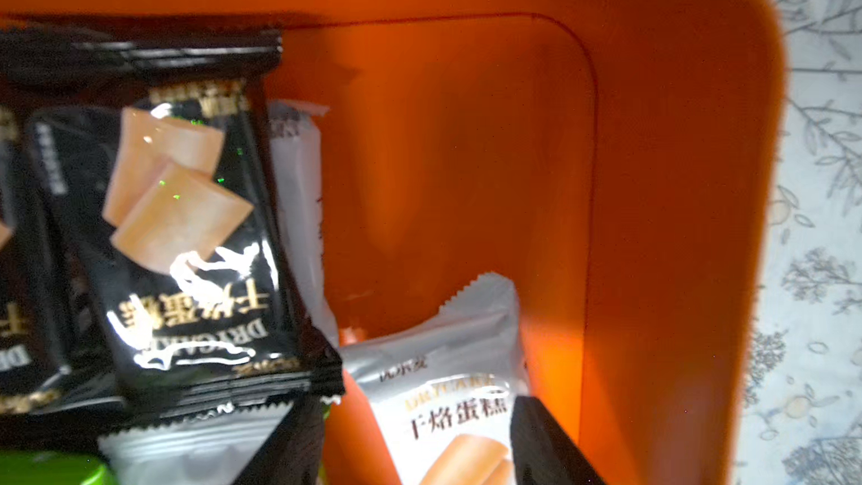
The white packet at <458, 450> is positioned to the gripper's right.
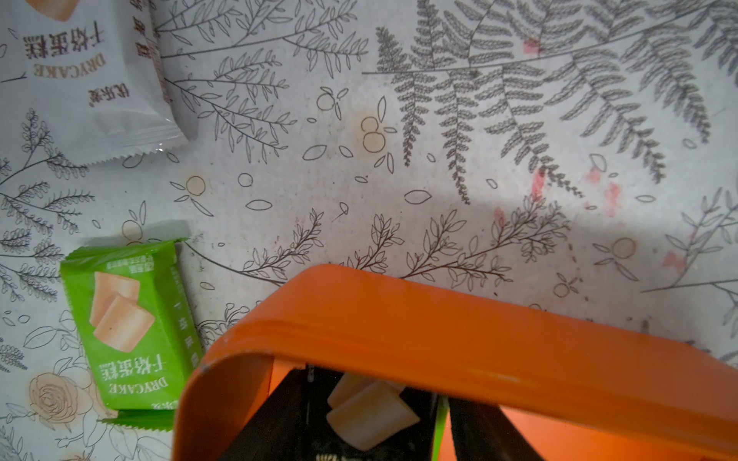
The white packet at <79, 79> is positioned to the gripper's left.
